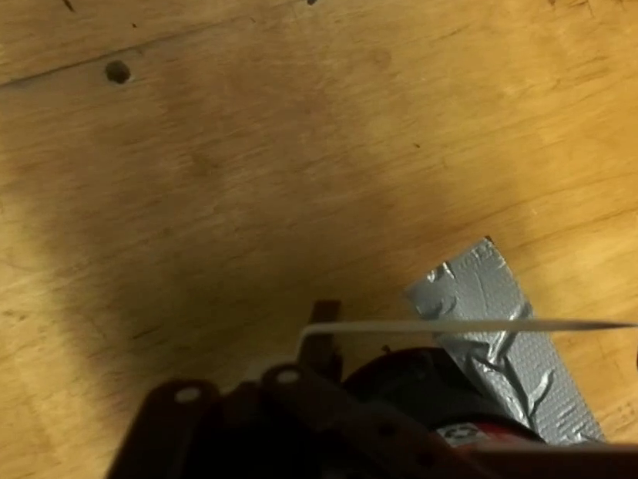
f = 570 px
how about the point at (350,159), is it farther than 45 cm from the camera
=> No.
Range to the point at (270,172) in centimeters? Leave out the unit.
=> 24.9
Give an estimate of the distance between the point at (631,460) and the pale elastic seen at (430,327). (Unit: centimeters) Leave out the unit.
=> 16.3
What's the range from the camera to the pale elastic seen at (430,327) in centimeters? Leave out the unit.
=> 25.1
Camera distance of the point at (631,460) in centimeters? Leave out the unit.
=> 8.8
I'd like to know the distance between the point at (169,20) and the point at (158,365). (Unit: centimeters) Leave out the unit.
=> 14.5
What depth would a depth sensor at the camera report for the point at (406,84) in centimeters? Leave out the unit.
=> 25.3
Along the viewing direction, how far away is the point at (121,261) in centimeters? Leave out the unit.
=> 24.6
